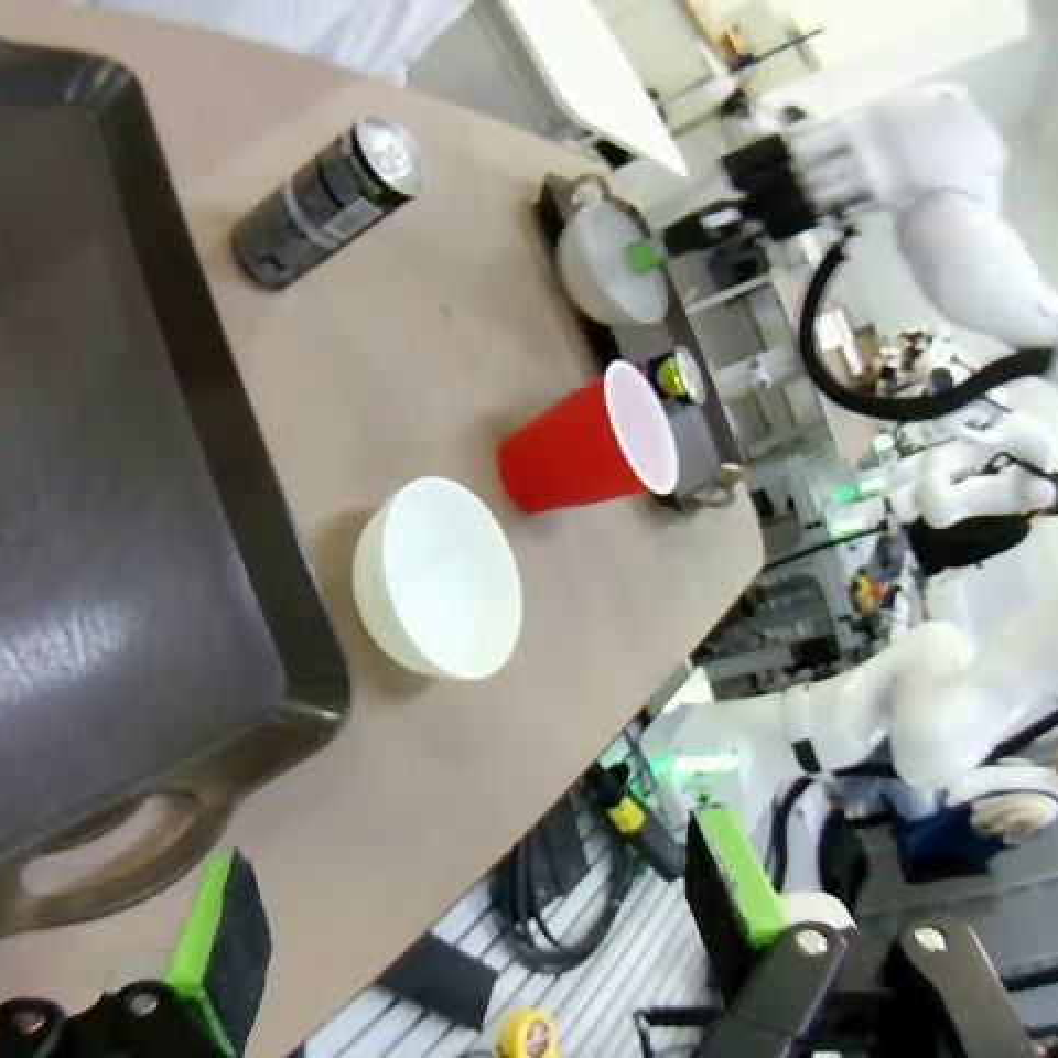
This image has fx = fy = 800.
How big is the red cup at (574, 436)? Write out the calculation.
Physical size ≈ 13.0 cm
Edge pixels: (498, 448), (668, 423)
Size in the image = √((668 - 498)² + (448 - 423)²) = 172 px
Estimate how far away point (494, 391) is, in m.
0.62
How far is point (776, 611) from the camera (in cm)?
254.0
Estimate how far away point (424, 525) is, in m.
0.43
